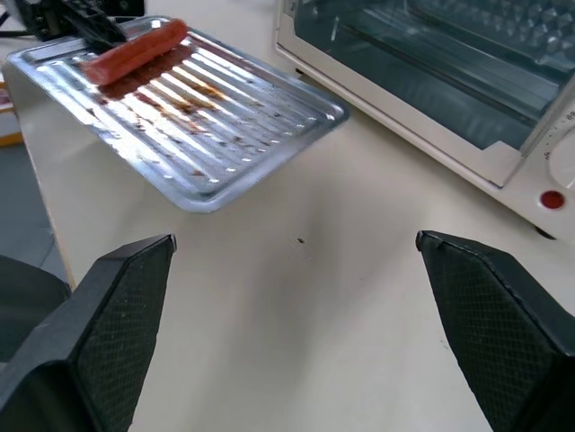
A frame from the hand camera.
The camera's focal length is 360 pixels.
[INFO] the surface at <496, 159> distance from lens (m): 0.261
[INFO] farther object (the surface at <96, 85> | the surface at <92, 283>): surface at <96, 85>
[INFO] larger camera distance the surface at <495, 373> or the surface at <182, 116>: surface at <182, 116>
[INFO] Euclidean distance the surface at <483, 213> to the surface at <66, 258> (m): 0.307
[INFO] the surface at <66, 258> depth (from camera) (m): 0.232
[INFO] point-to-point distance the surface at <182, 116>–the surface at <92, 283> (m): 0.188
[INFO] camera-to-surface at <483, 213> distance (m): 0.280
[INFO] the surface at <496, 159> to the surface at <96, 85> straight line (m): 0.294
